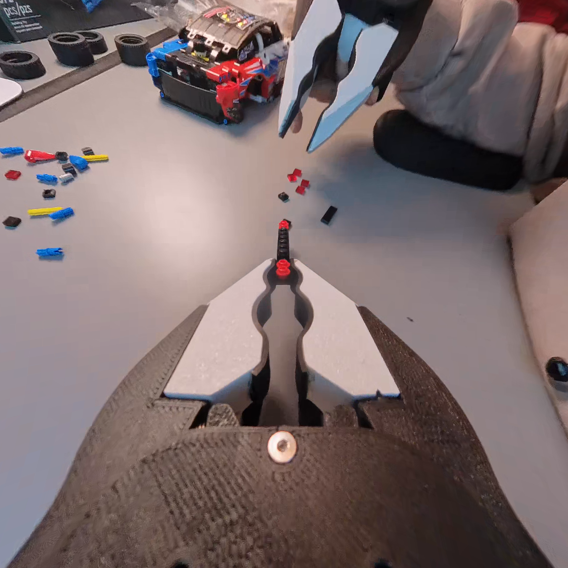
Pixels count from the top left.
[request] What distance is the black strip at <282, 243> from the camera at?
[reply] 16.4 cm.
[request] What's the range from the camera to the desk at <153, 276>?
[reply] 18.0 cm.
[request] distance camera the spot at pixel <339, 18>
[reply] 17.7 cm.
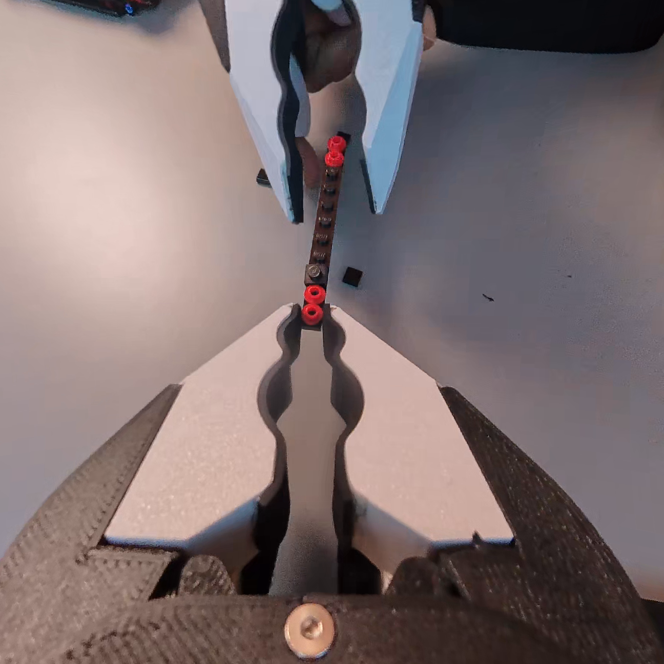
[request] What distance is the black lego strip at <323, 229> from the camera at?
[reply] 16.5 cm.
[request] What's the range from the camera to the grey worktop at <87, 229>?
[reply] 20.3 cm.
[request] distance camera the spot at pixel <81, 6>
[reply] 28.3 cm.
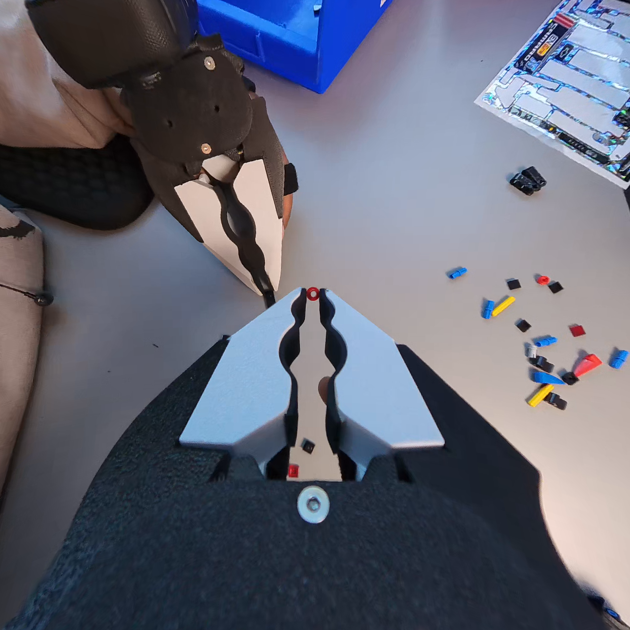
[request] What distance is the spot at pixel <311, 365> from the camera at?
[reply] 23.1 cm.
[request] What's the range from the camera to the spot at pixel <539, 607>?
[reply] 3.9 cm.
[request] distance camera the foil sticker sheet at <567, 84>
[reply] 26.8 cm.
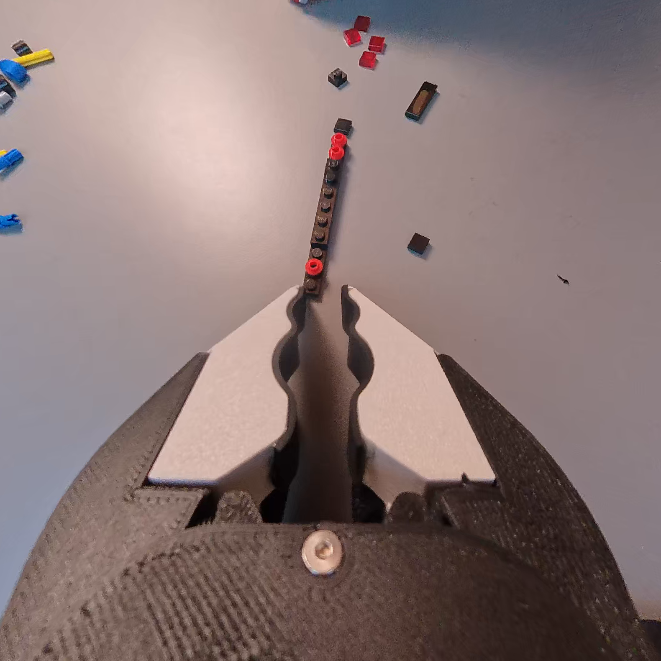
[request] What distance is the spot at pixel <307, 314> from the camera at?
[reply] 15.5 cm.
[request] What's the range from the camera to the long black plate at <325, 207>?
[reply] 16.3 cm.
[request] distance camera the spot at pixel <126, 107>
[reply] 19.0 cm.
